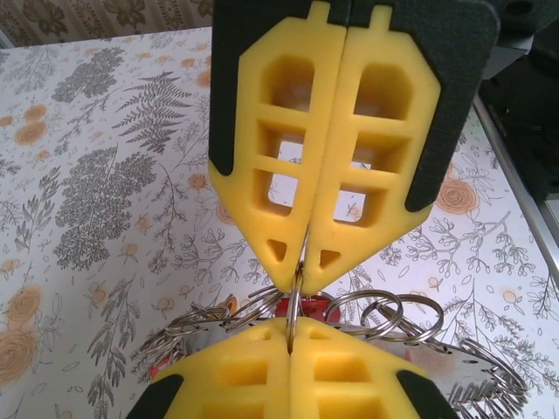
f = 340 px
Question: Under 50 cm from the camera, the spot at x=117, y=192? Return JSON.
Answer: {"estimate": true}

Question: distance camera the spot at x=263, y=19
(in cm) Return JSON.
Answer: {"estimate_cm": 6.6}

Question: Please verify whether the lens is less than 20 cm from the spot at x=524, y=325. Return JSON.
Answer: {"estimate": false}

Question: Distance from camera to the spot at x=233, y=39: does it exceed 3 cm? Return JSON.
Answer: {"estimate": true}

Question: distance from the spot at x=117, y=192 to the spot at x=263, y=19? (in cm) Return JSON.
Answer: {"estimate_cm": 33.6}

